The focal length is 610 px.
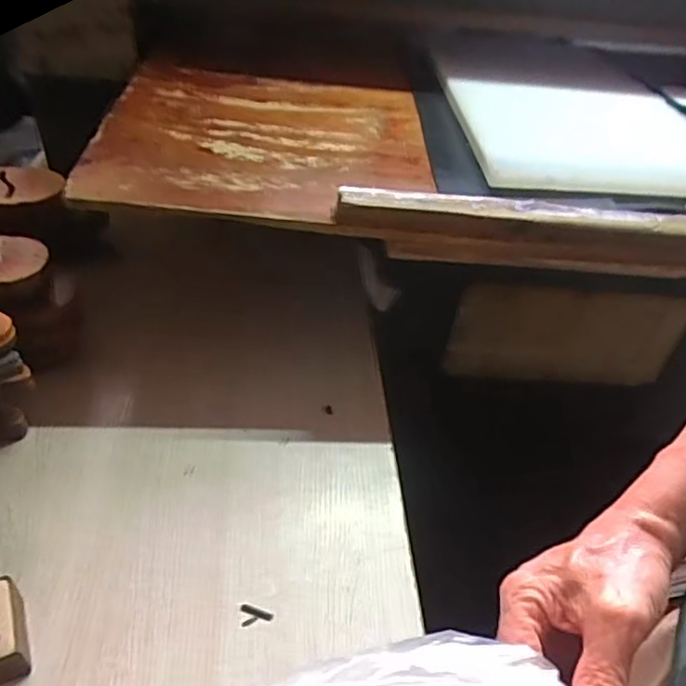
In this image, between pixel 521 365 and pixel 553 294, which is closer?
pixel 553 294

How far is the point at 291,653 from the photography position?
485 millimetres

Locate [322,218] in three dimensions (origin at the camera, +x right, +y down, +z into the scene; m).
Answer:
(-0.021, -0.125, 0.619)

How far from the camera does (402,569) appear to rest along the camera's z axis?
1.791 feet

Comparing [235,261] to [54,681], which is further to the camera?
[235,261]

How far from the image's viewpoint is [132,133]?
28.27 inches

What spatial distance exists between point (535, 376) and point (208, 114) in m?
0.87

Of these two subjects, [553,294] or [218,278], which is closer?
[218,278]

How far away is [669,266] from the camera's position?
64.6cm

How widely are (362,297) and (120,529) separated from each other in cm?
53.6

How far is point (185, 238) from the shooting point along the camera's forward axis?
0.83 m

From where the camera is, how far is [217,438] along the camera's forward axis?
25.36 inches

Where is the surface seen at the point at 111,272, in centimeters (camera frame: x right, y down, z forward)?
(-32.9, -10.0, 87.0)

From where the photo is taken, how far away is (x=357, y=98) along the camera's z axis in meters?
0.84

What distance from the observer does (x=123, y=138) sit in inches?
27.94

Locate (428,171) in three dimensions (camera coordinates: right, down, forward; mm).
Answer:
(99, -199, 713)

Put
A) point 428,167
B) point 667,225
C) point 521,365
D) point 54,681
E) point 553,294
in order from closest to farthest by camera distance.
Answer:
point 54,681, point 667,225, point 428,167, point 553,294, point 521,365

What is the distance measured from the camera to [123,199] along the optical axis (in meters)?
0.61

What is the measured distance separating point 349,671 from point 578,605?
12.4cm

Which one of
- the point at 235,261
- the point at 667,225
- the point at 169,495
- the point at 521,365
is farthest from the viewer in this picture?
the point at 521,365

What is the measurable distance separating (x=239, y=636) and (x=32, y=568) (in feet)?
0.62

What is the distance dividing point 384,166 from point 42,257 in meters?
0.39

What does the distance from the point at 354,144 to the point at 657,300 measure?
79.1 centimetres
